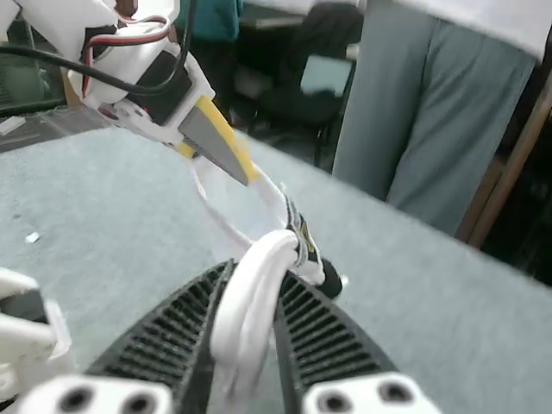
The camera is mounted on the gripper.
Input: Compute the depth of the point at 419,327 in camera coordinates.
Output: About 403 millimeters
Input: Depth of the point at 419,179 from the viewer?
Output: About 924 millimeters
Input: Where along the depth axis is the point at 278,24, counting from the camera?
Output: About 1920 millimeters
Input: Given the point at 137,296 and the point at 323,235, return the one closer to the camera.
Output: The point at 137,296
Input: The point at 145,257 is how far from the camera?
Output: About 451 millimeters
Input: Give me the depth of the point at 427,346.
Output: About 384 millimeters
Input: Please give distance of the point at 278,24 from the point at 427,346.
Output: About 1846 millimeters
